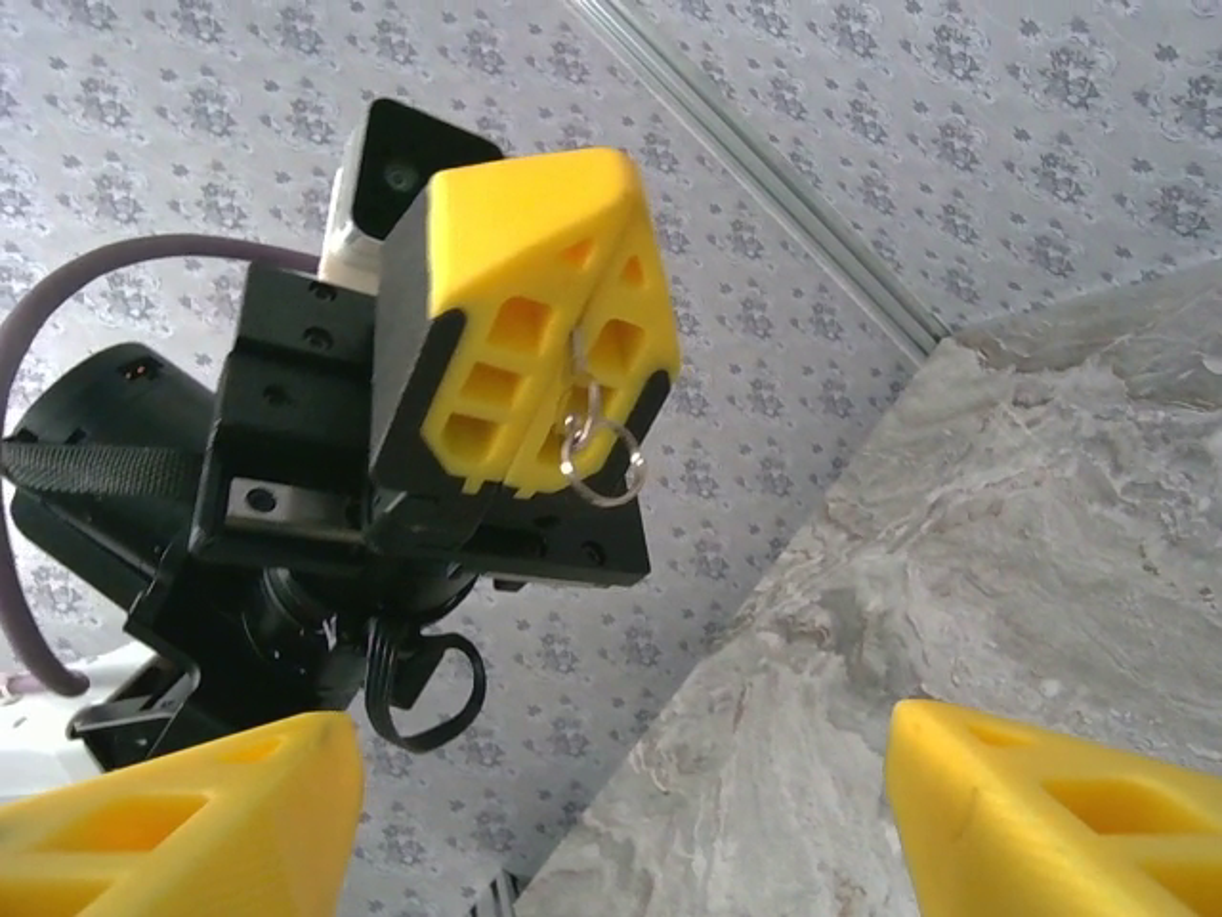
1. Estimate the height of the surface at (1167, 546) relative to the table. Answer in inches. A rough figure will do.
0
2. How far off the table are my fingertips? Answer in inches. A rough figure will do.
11
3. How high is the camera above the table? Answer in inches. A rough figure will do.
12
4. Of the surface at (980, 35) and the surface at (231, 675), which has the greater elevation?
surface at (231, 675)
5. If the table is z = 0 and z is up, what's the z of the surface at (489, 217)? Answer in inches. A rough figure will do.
13
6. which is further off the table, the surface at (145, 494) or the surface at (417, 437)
surface at (145, 494)
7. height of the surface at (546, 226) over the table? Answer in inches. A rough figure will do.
13
